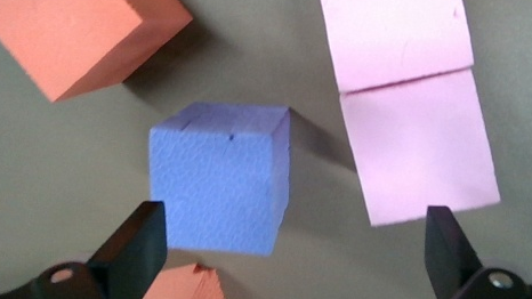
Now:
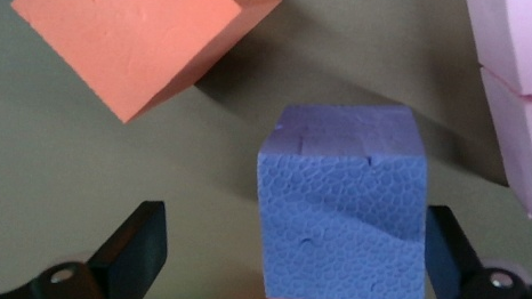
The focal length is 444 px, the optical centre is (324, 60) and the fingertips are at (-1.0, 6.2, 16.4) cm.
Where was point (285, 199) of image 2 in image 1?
[169, 164]
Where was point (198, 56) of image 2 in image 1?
[110, 54]
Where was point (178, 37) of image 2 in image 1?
[96, 39]
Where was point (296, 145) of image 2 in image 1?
[182, 125]
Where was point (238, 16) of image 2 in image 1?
[140, 26]
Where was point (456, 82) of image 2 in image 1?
[323, 90]
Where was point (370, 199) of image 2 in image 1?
[231, 166]
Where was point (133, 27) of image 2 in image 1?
[63, 30]
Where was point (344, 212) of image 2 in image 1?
[212, 177]
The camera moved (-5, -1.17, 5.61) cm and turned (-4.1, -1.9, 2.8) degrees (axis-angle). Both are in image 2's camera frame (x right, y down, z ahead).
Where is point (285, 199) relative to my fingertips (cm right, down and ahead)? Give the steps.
In image 1: (169, 164)
Lens distortion: small
Corrected for the turn = (169, 164) rotated by (4.1, 1.9, -2.8) degrees = (192, 137)
Shift in x = 192 - 285 = -93 px
Pixels from centre = 192 - 324 = -132 px
Depth = (focal length * move right - pixels from centre * move ahead) / shift = (444 * (-5) - (-132) * 5.61) / (-93) = (-2220 - (-740.52)) / (-93) = -1479.48 / (-93) = 15.9 cm
Right of the camera = (x - centre x) * depth / focal length = (285 - 324) * 15.9 / 444 = -1.4 cm
Down from the camera = (y - centre y) * depth / focal length = (199 - 60) * 15.9 / 444 = 5.0 cm
Offset = (right, down, depth) - fingertips = (-1.4, 5.0, 15.9) - (-1.0, 6.2, 16.4) = (-0.4, -1.2, -0.5) cm
Between the fingers? maybe
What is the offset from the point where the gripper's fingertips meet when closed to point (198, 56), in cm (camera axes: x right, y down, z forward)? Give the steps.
In image 1: (110, 54)
Lens distortion: small
Corrected for the turn = (110, 54) rotated by (4.1, 1.9, -2.8) degrees = (127, 32)
Shift in x = 127 - 198 = -71 px
Pixels from centre = 127 - 324 = -197 px
Depth = (focal length * move right - pixels from centre * move ahead) / shift = (444 * (-5) - (-197) * 5.61) / (-71) = (-2220 - (-1105.17)) / (-71) = -1114.83 / (-71) = 15.7 cm
Right of the camera = (x - centre x) * depth / focal length = (198 - 324) * 15.7 / 444 = -4.5 cm
Down from the camera = (y - centre y) * depth / focal length = (56 - 60) * 15.7 / 444 = -0.1 cm
Offset = (right, down, depth) - fingertips = (-4.5, -0.1, 15.7) - (-1.0, 6.2, 16.4) = (-3.5, -6.3, -0.7) cm
Between the fingers? no
